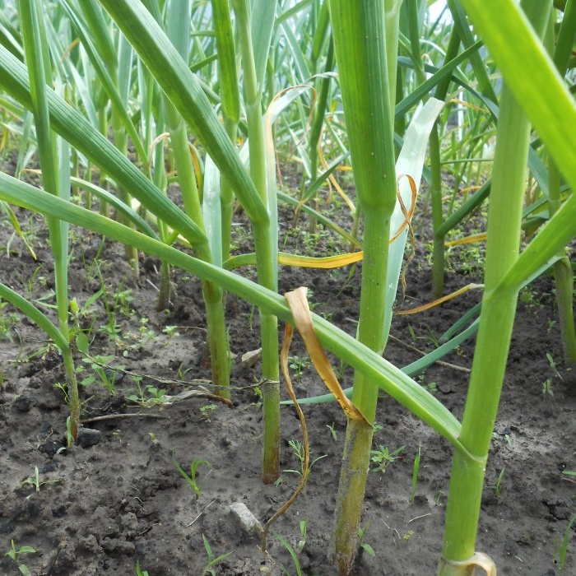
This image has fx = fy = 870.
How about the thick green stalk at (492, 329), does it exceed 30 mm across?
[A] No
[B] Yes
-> A
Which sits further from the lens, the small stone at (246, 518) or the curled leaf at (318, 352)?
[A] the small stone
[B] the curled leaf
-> A
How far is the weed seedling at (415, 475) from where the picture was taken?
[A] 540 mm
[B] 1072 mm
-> A
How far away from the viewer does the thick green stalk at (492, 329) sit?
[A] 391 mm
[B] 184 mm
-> A
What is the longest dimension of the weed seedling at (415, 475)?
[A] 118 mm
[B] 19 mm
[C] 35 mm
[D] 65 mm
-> C
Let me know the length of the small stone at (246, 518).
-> 25 mm
